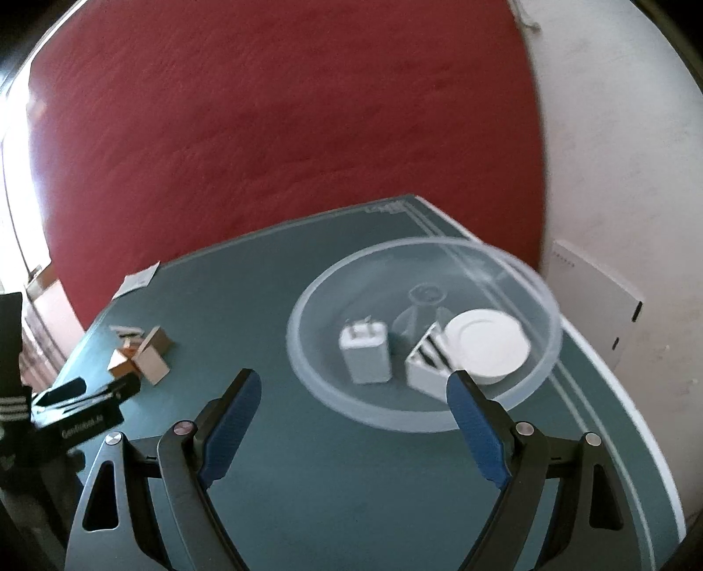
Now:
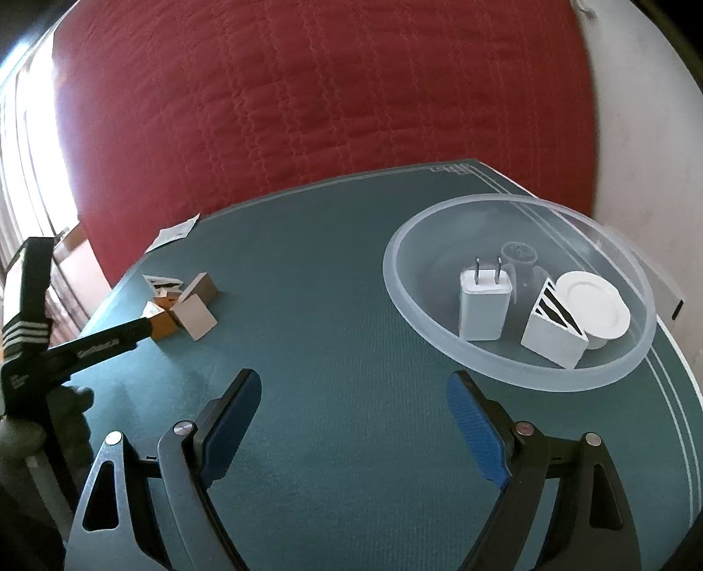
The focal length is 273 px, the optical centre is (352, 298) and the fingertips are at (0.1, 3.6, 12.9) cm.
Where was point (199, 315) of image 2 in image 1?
[155, 364]
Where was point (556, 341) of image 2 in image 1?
[434, 384]
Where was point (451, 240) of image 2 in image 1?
[362, 289]
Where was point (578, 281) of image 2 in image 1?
[473, 320]
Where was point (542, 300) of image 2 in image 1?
[421, 347]
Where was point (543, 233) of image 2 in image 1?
[459, 269]
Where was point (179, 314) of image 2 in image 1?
[139, 363]
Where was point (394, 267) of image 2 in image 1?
[296, 326]
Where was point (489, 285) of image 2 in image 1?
[364, 338]
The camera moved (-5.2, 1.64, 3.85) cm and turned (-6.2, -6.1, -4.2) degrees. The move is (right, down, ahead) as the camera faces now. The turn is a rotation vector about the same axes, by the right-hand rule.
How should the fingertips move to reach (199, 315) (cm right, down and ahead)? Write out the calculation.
In image 1: (155, 364)
Lens distortion: too large to triangulate
Depth by eye ≈ 23.1 cm
Right of the camera ≈ -14.7 cm
Down from the camera ≈ 1.6 cm
Offset = (right, down, depth) - fingertips = (-14.7, 1.6, 23.1) - (0.1, 3.6, 12.9) = (-14.8, -2.0, 10.2) cm
Between the fingers? no
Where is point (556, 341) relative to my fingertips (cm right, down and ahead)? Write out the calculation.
In image 1: (434, 384)
Lens distortion: too large to triangulate
Depth by eye ≈ 12.5 cm
Right of the camera ≈ 11.9 cm
Down from the camera ≈ 2.5 cm
Offset = (right, down, depth) - fingertips = (11.9, 2.5, 12.5) - (0.1, 3.6, 12.9) = (11.8, -1.1, -0.4) cm
Between the fingers? no
